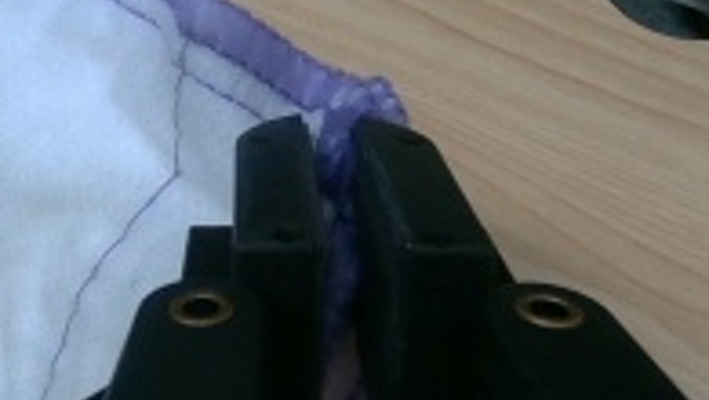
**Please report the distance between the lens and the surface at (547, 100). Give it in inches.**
9

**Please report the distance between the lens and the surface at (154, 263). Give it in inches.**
4

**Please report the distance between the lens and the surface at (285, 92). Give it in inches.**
4

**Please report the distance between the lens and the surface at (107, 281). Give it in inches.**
4

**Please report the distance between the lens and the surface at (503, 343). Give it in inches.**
3

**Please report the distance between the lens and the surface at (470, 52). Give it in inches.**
9

